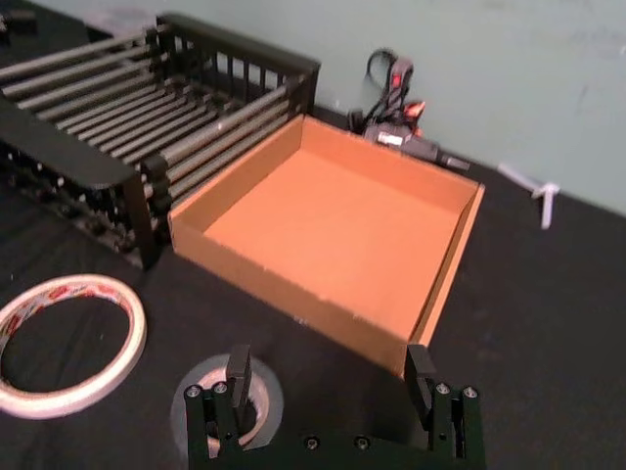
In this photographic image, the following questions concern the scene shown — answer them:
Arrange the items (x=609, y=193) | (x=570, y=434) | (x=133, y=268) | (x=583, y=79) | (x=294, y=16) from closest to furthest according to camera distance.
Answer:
(x=570, y=434) → (x=133, y=268) → (x=583, y=79) → (x=609, y=193) → (x=294, y=16)

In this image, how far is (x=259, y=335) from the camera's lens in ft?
0.87

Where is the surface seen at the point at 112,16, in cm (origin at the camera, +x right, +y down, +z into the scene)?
(-28.4, -31.5, 53.5)

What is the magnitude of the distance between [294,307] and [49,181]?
22.7 cm

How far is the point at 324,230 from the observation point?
34.4cm

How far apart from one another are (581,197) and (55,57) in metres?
0.57

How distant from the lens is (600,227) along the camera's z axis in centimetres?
40.4

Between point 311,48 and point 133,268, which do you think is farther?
point 311,48

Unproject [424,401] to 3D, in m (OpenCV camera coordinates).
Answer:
(0.045, 0.066, 0.158)

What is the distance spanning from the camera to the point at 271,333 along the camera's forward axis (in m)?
0.27

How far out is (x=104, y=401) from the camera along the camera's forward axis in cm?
22.0

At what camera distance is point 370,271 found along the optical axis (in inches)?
12.45

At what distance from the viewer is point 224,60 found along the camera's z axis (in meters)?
0.56

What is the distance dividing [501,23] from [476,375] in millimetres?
334

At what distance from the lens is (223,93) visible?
0.47m

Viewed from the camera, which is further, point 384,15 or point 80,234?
point 384,15

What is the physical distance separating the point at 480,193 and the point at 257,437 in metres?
0.28

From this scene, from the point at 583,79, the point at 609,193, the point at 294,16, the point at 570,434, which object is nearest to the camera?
the point at 570,434

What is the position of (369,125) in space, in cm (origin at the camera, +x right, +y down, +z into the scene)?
(6.1, -13.1, 43.7)

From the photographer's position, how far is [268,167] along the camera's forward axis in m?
0.39

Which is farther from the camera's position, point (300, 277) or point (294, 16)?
point (294, 16)

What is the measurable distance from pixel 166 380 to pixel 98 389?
37mm

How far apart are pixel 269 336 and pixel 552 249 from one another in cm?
28.7
